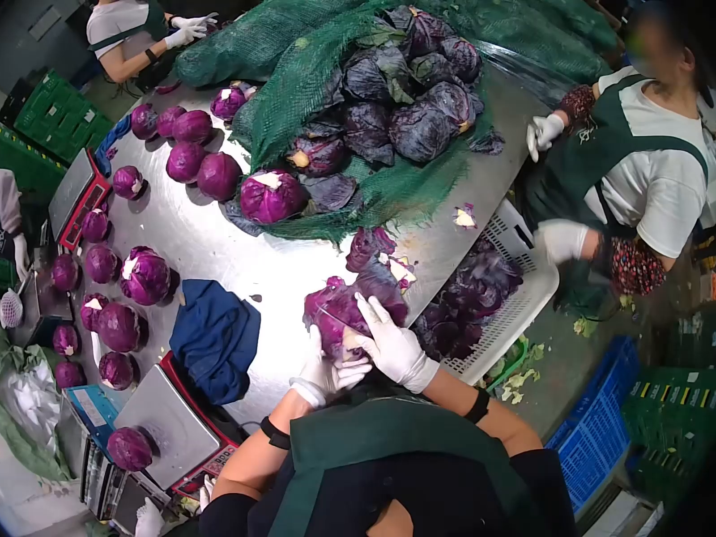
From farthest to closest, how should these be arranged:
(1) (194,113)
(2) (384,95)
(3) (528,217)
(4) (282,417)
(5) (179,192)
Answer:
1. (3) (528,217)
2. (5) (179,192)
3. (1) (194,113)
4. (2) (384,95)
5. (4) (282,417)

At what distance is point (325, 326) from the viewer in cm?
44.0

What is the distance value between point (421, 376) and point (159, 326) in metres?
0.60

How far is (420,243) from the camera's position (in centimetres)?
57.7

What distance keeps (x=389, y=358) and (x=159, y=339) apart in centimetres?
55.8

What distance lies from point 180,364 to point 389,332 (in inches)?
18.48

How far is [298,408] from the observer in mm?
382

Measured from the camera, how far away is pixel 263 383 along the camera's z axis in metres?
0.53

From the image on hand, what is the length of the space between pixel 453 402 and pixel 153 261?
2.088 feet

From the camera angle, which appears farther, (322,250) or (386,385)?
(322,250)

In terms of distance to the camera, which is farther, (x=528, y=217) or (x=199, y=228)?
(x=528, y=217)

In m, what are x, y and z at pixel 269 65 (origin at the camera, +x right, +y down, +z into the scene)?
(-0.232, -0.567, 0.580)

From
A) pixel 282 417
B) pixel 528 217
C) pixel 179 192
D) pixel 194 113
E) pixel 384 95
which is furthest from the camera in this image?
pixel 528 217

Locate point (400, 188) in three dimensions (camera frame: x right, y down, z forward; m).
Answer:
(0.093, -0.169, 0.565)

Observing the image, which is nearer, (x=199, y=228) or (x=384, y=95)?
(x=384, y=95)

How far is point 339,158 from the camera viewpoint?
55.4 cm

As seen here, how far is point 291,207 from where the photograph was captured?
0.51m

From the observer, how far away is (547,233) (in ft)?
1.48

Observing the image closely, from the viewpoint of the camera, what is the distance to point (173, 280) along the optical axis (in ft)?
1.81

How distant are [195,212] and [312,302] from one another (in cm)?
38.0

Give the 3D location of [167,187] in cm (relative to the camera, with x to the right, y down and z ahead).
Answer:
(-52.4, -22.7, 60.5)

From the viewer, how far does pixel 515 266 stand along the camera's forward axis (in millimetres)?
927

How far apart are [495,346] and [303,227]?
2.260ft
